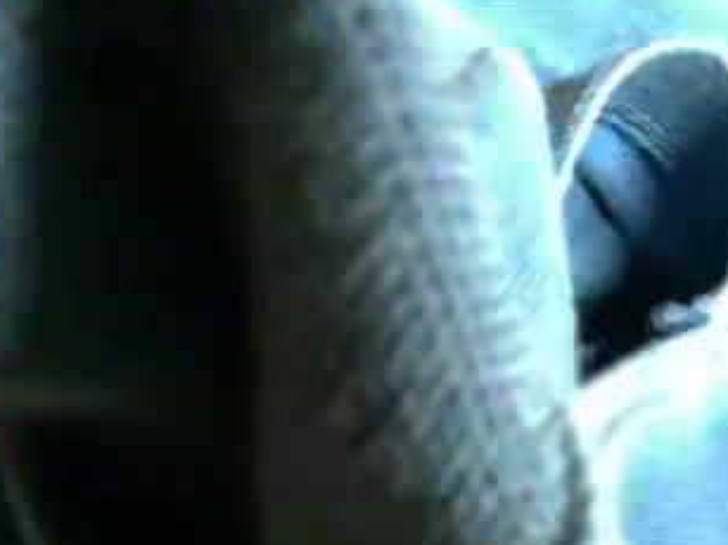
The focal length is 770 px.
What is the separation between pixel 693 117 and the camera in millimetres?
112

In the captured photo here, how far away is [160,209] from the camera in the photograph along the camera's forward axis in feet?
0.20

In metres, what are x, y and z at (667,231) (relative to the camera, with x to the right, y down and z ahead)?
(0.048, -0.006, 0.123)

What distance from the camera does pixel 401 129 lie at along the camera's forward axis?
5.4cm

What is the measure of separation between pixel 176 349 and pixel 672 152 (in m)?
0.09

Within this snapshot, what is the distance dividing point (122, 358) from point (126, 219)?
0.038 feet

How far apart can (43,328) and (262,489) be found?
2.2 cm

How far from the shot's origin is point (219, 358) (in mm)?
62

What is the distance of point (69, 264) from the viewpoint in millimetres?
60

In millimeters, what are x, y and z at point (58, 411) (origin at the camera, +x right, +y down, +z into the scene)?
(-26, 12, 65)

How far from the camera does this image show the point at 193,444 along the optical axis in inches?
2.58

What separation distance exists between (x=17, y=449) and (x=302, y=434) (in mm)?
29

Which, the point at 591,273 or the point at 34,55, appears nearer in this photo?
the point at 34,55

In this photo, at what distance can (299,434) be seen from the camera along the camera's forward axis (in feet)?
0.19

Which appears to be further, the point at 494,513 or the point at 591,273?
the point at 591,273

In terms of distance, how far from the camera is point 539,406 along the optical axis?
6.0 centimetres

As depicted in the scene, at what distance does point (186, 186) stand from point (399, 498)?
0.03m

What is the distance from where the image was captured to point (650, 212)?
0.12 m

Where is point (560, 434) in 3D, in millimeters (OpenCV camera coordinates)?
(16, 13, 61)

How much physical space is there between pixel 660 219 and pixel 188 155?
0.09 metres

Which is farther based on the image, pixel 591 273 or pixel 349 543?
pixel 591 273
